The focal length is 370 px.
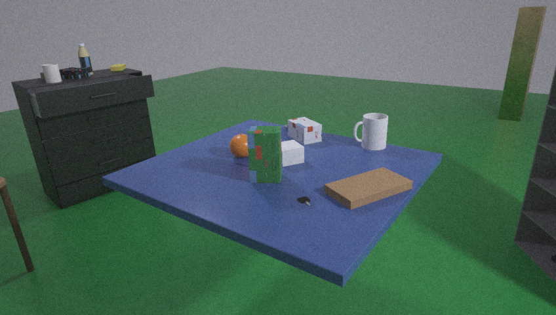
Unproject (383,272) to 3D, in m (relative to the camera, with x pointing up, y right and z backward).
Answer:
(-0.495, 0.456, -1.609)

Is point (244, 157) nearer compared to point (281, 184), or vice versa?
point (281, 184)

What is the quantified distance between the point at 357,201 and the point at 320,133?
49.4 cm

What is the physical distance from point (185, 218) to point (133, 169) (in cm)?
35.7

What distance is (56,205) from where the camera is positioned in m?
2.260

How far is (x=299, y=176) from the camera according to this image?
43.96 inches

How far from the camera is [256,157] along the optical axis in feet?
3.452

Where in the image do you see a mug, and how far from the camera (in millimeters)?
(373, 131), 1267 millimeters

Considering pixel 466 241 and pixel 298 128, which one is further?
pixel 466 241

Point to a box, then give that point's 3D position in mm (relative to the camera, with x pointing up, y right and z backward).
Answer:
(305, 130), at (95, 98, -1342)

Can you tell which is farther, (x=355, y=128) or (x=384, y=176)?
(x=355, y=128)

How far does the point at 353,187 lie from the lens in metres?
0.984

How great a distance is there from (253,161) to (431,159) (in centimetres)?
58.3

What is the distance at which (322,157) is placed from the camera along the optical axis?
1.244 meters

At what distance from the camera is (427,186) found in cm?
234.5

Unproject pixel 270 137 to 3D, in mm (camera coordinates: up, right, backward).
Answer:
(55, -21, -1025)

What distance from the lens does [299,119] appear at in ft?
4.706

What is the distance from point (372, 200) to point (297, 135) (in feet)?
1.656

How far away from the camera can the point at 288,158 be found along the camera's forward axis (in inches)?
46.50
